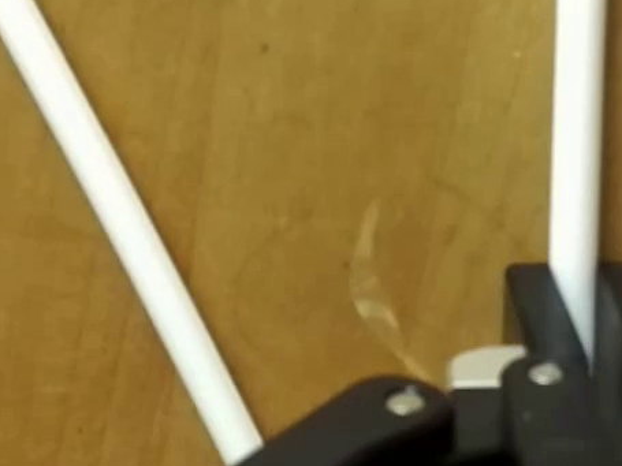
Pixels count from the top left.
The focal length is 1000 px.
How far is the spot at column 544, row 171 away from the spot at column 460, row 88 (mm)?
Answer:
approximately 20 millimetres
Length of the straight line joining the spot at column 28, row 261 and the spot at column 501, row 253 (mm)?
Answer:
approximately 84 millimetres
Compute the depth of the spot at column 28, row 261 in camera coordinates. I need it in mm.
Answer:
approximately 184 millimetres
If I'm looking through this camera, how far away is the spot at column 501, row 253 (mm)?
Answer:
approximately 171 millimetres
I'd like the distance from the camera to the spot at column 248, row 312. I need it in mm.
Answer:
approximately 180 millimetres
